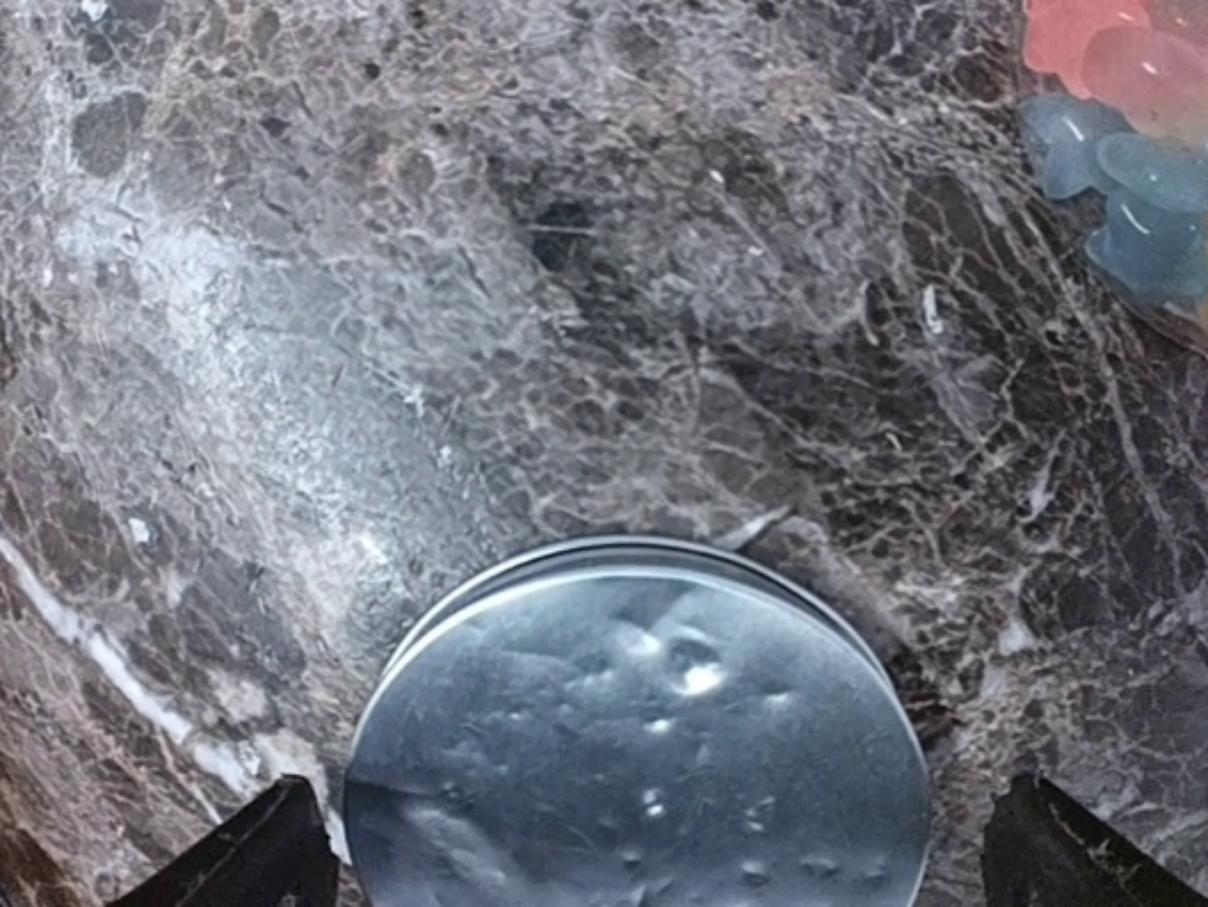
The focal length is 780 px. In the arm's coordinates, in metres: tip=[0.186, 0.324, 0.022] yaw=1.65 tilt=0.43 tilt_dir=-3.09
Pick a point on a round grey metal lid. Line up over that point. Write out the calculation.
Round grey metal lid: pixel (640, 766)
Going straight down, the gripper lands at: (659, 831)
Error right in the picture ≈ -0.002 m
Error up in the picture ≈ 0.009 m
Picture right, in the arm's axes = (cos(yaw), sin(yaw)) = (cos(1.65), sin(1.65)) = (-0.079, 0.997)
Picture up, in the arm's axes = (-sin(yaw), cos(yaw)) = (-0.997, -0.079)
Move = error right × picture right + error up × picture up = -0.002 × (-0.079, 0.997) + 0.009 × (-0.997, -0.079) = (-0.009, -0.003) m
Target = tip + move = (0.186, 0.324) + (-0.009, -0.003) = (0.177, 0.321) m
Length of the move = √((-0.009)² + (-0.003)²) = 0.009 m
Already lined up (within 0.02 m)? 0.009 < 0.02, so yes
